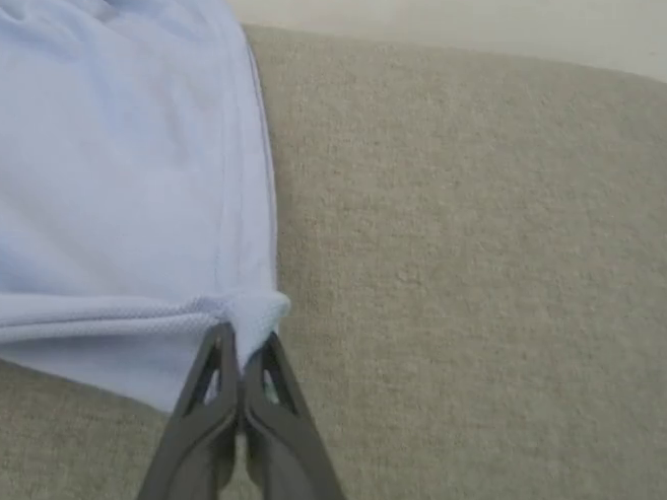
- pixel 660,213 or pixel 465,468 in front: Pixel 465,468
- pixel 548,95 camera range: 33 cm
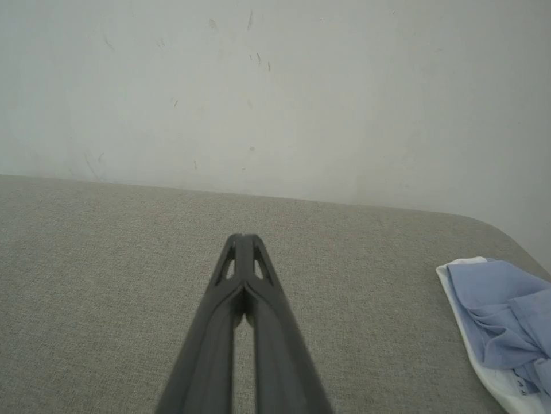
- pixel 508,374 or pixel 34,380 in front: Pixel 34,380
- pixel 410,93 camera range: 51 cm
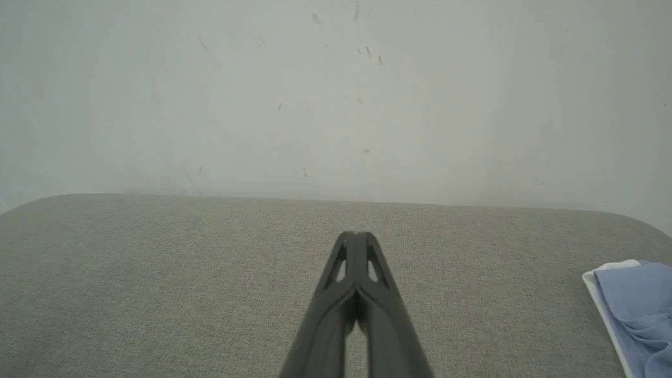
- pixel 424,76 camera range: 50 cm
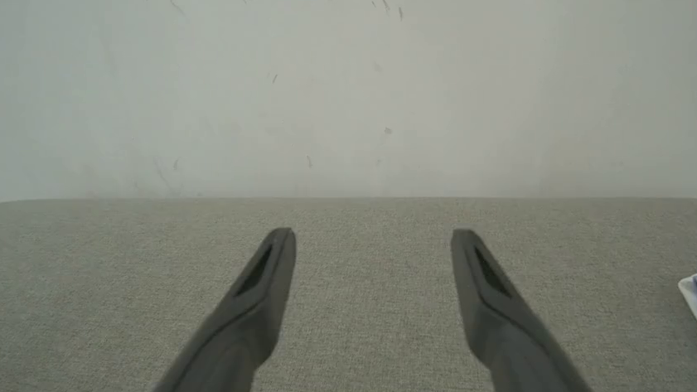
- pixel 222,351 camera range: 7 cm
